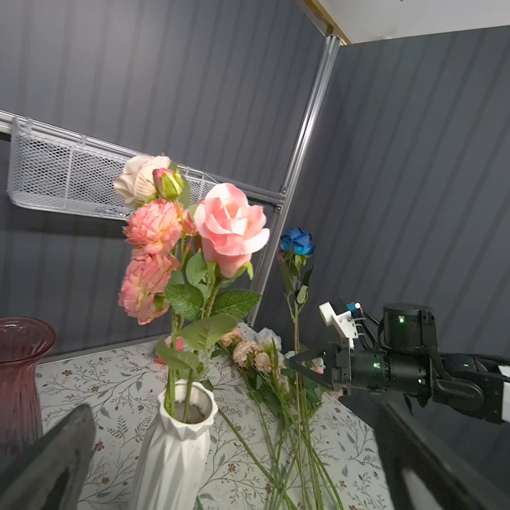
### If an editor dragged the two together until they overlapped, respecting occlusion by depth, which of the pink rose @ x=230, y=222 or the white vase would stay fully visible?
the pink rose

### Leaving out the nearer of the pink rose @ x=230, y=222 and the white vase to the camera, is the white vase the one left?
yes

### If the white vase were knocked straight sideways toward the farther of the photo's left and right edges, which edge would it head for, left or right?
right

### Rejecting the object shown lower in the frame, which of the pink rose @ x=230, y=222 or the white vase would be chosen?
the pink rose

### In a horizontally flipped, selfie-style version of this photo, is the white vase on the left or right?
right

